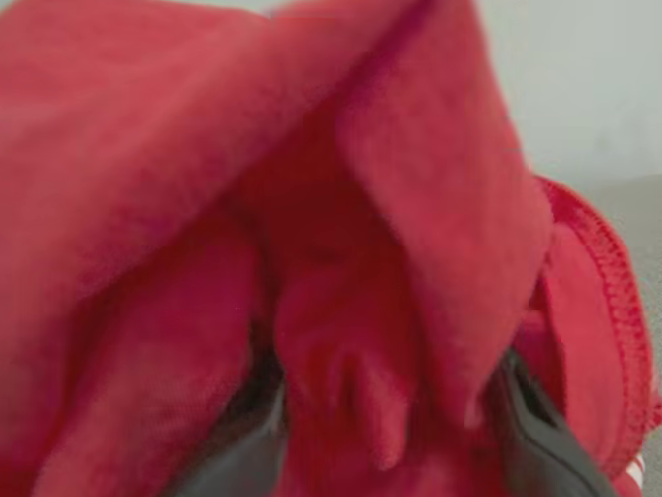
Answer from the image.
- Quick one: depth of the point at (648, 155)? Use a full sentence.
- In camera coordinates, the point at (648, 155) has a depth of 0.750 meters.
- Tell me the distance between the point at (648, 247) and the point at (565, 114). Use a full sentence.
- The direct distance between the point at (648, 247) and the point at (565, 114) works out to 0.428 meters.
- How far back from the lens is the point at (539, 92)? Use a full sentence.
- The point at (539, 92) sits 0.601 meters from the camera.
